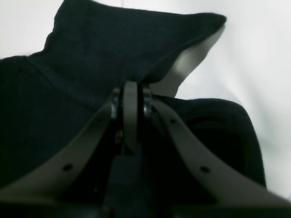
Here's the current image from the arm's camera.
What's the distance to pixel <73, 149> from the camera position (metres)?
0.065 m.
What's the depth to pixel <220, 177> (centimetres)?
5.6 cm.
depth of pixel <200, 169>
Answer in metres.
0.060 m.
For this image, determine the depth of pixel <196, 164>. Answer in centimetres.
6.0 cm.
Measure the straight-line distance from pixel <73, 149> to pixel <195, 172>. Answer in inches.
1.9 in.
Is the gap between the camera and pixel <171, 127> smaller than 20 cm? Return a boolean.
True
